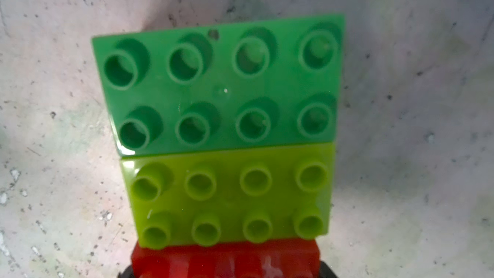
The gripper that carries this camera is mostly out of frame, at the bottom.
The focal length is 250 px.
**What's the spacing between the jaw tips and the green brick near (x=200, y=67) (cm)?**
Straight-line range from the fingertips to the green brick near (x=200, y=67): 7 cm.

